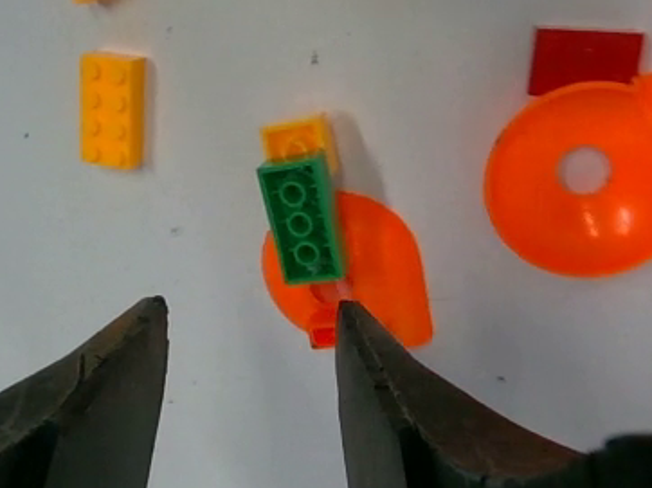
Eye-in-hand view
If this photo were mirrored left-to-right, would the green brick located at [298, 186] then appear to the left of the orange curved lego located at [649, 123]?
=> no
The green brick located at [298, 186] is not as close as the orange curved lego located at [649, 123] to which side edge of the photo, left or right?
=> right
